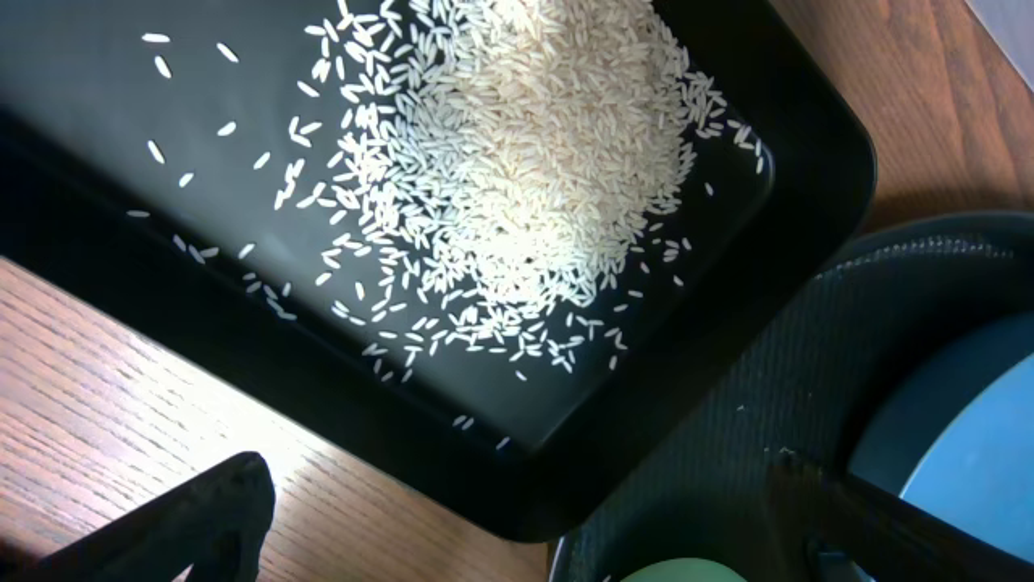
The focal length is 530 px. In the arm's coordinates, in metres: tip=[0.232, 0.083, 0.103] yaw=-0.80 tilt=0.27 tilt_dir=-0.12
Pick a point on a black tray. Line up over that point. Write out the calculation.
Black tray: at (824, 178)
Going straight down, the gripper lands at: (458, 298)
Offset right in the picture ≈ 0.132 m
Offset up in the picture ≈ 0.046 m
Picture right, in the arm's axes = (cos(yaw), sin(yaw)) = (cos(-0.80), sin(-0.80)) = (0.697, -0.717)
Picture up, in the arm's axes = (-sin(yaw), cos(yaw)) = (0.717, 0.697)
Move = offset right × picture right + offset up × picture up = 0.132 × (0.697, -0.717) + 0.046 × (0.717, 0.697) = (0.125, -0.063) m
Target = tip + move = (0.232, 0.083) + (0.125, -0.063) = (0.357, 0.020) m
Distance to move = √(0.125² + (-0.063)²) = 0.140 m
Lined up to begin with (within 0.02 m)? 0.140 ≥ 0.02, so no
